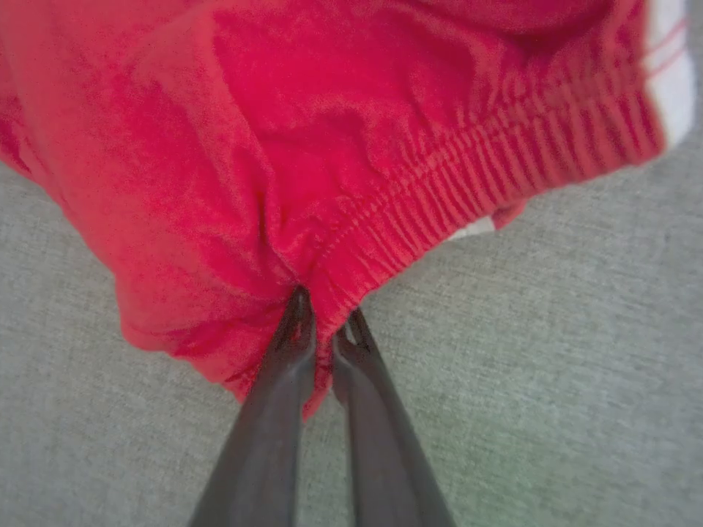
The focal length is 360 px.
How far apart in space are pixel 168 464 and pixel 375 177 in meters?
0.103

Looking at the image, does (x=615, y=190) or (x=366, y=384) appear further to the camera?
(x=615, y=190)

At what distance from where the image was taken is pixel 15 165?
0.105m

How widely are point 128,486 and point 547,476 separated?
119mm

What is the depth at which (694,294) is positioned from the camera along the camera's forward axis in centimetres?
9.5

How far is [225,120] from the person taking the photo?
88mm

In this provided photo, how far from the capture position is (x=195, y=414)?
0.335 ft

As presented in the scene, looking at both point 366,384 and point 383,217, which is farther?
point 383,217

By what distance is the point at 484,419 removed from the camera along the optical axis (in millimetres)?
96

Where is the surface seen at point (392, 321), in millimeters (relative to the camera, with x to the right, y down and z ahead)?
(11, 16, 99)

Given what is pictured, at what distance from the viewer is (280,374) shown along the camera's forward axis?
72 mm

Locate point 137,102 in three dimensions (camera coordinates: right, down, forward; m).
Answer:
(-0.060, -0.045, 0.094)

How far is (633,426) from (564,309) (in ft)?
0.105

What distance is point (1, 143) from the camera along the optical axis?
0.335 ft

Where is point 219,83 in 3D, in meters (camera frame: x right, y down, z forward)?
(-0.033, -0.045, 0.087)

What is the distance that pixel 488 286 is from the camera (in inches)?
3.86

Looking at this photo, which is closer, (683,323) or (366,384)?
(366,384)

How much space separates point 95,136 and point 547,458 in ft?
0.485

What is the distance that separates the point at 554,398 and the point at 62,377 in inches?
5.68

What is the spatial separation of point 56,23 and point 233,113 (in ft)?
0.212

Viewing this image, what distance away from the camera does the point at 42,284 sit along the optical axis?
108 mm
